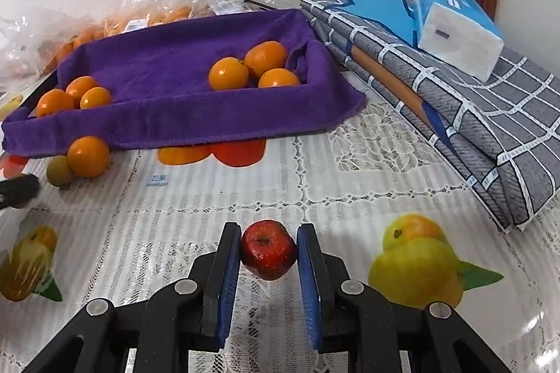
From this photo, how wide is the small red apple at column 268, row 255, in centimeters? approximately 2.0 centimeters
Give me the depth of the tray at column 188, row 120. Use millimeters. approximately 202 millimeters
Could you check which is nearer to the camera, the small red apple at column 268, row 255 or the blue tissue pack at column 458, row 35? the small red apple
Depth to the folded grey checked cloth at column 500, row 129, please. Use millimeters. approximately 153 millimeters
